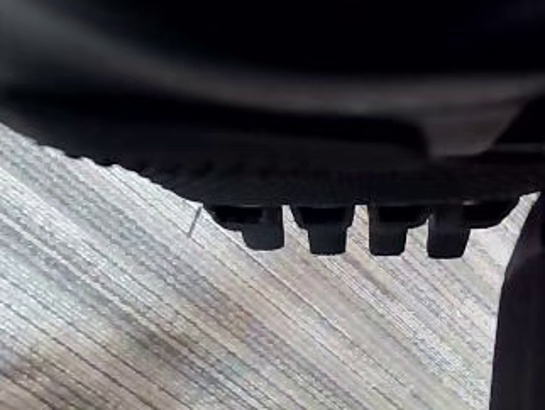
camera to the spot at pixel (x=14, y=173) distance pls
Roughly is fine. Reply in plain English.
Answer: The spot at pixel (x=14, y=173) has a depth from the camera of 0.43 meters.
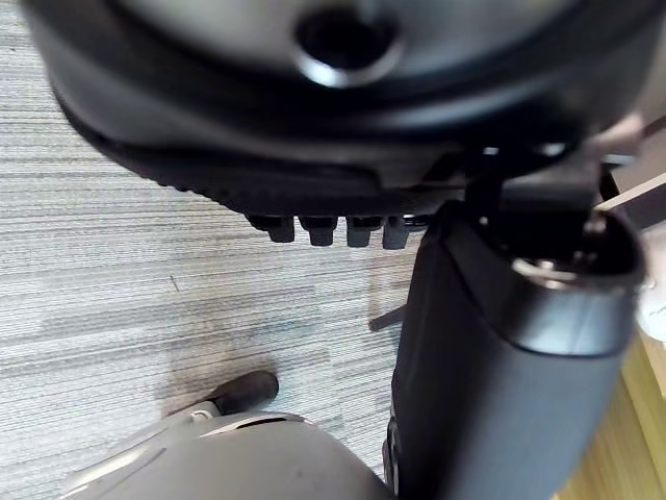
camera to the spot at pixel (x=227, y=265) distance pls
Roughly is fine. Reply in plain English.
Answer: The spot at pixel (x=227, y=265) has a depth from the camera of 0.56 meters.
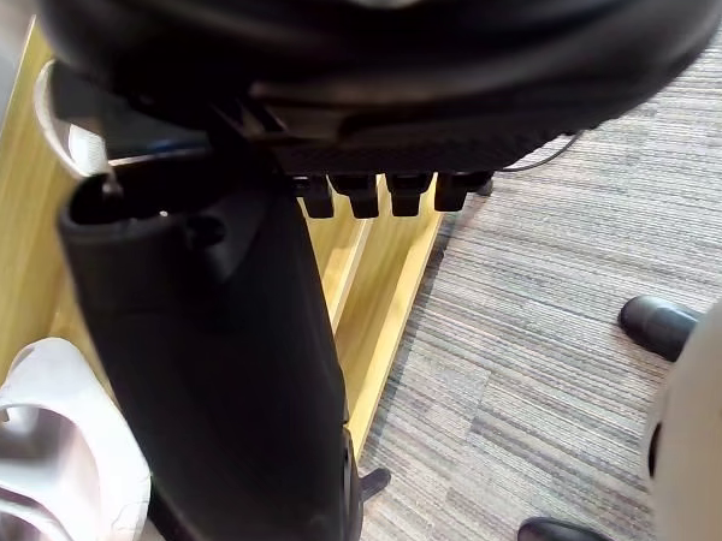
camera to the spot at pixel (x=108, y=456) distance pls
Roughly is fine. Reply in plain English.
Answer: The spot at pixel (x=108, y=456) has a depth from the camera of 0.24 meters.
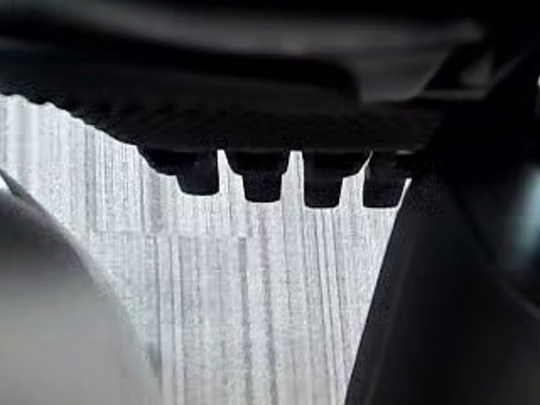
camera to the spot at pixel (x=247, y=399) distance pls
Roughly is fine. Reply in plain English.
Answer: The spot at pixel (x=247, y=399) has a depth from the camera of 0.52 meters.
